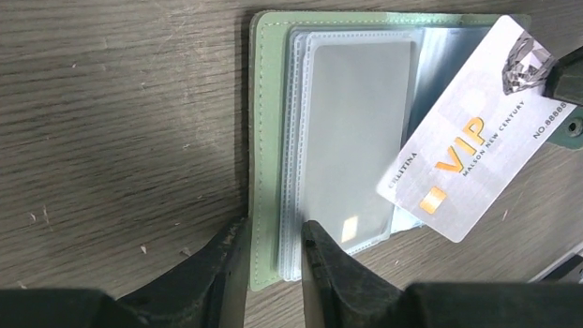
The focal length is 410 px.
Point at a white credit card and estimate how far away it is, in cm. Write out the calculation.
Location: (490, 121)
Edge pixels: (418, 217), (546, 51)
Span in the image = sqrt((546 - 418)^2 + (217 - 51)^2) = 210 px
Physical span: about 8.4 cm
Depth = focal length * physical span / span in the image = 410 * 8.4 / 210 = 16.4 cm
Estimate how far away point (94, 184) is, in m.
0.12
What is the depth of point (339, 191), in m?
0.16
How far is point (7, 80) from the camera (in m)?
0.10
